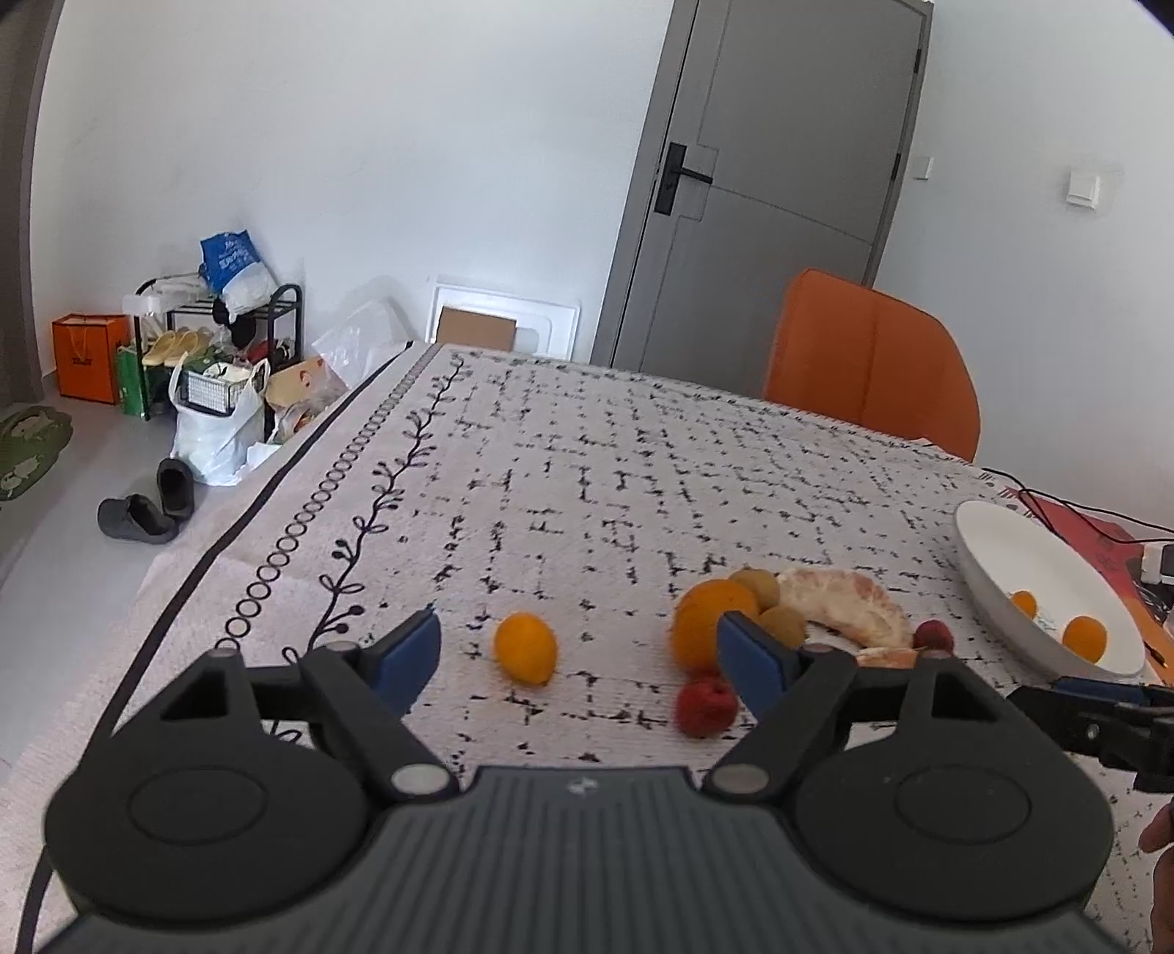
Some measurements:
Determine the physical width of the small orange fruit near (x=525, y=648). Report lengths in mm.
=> Close to 24 millimeters.
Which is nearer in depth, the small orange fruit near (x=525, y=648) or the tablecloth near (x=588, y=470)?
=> Looks like the small orange fruit.
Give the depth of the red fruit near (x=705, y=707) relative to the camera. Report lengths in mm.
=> It's roughly 178 millimeters from the lens.
